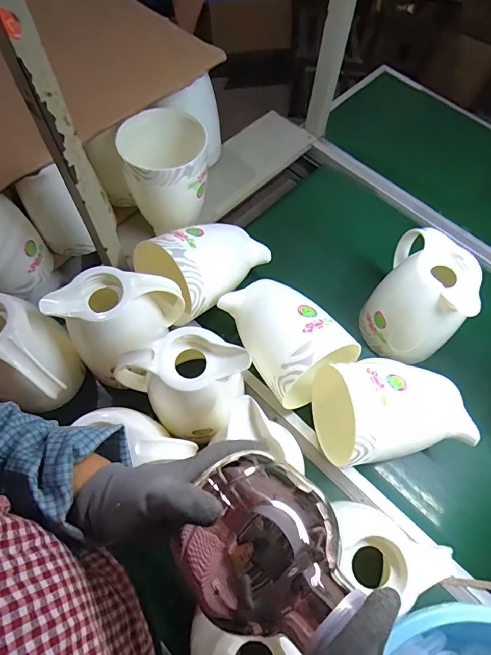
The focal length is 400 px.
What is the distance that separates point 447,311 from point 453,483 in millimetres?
331

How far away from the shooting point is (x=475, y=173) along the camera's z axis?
0.999 meters

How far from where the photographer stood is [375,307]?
0.694 m

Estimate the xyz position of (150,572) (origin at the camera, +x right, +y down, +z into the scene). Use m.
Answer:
(-0.141, 0.364, 0.574)

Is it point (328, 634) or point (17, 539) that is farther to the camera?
point (17, 539)

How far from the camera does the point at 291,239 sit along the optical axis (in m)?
0.887

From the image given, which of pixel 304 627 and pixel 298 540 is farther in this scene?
pixel 298 540

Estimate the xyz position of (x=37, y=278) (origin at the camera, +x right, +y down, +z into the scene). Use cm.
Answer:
(-37.2, -8.7, 71.3)

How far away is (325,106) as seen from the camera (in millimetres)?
916

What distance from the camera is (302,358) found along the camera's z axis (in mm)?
561

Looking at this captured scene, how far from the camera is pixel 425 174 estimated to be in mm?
1055

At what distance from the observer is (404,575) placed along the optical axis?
0.411 meters

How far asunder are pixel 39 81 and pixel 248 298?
38.4 centimetres

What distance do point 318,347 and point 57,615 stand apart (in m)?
0.413

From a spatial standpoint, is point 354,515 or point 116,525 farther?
point 354,515

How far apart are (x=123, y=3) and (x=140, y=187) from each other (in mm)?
265

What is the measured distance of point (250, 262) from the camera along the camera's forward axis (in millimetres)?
721

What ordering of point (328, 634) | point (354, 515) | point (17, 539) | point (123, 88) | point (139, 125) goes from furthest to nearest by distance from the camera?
point (123, 88)
point (139, 125)
point (354, 515)
point (17, 539)
point (328, 634)

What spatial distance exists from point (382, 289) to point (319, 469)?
31.4 centimetres

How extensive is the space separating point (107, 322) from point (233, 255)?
0.838 feet

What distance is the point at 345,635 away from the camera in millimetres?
231

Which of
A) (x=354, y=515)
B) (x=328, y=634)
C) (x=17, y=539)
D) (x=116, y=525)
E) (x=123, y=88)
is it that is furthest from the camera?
(x=123, y=88)

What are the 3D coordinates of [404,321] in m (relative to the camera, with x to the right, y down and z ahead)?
(0.257, -0.009, 0.653)
